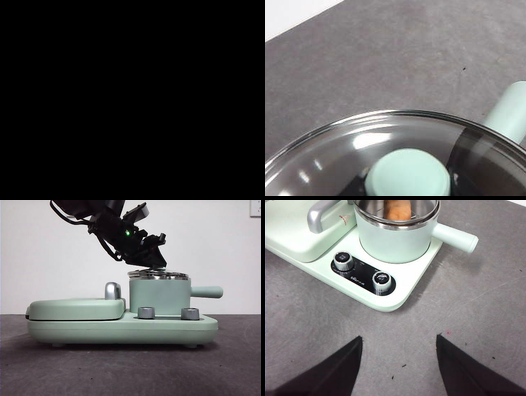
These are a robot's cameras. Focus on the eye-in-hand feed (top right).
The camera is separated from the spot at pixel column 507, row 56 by 472 mm.
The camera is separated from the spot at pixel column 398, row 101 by 412 mm.
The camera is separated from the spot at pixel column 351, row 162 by 184 mm.
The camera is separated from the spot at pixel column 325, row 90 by 432 mm.
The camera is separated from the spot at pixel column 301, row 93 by 430 mm.
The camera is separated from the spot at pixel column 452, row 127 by 189 mm.
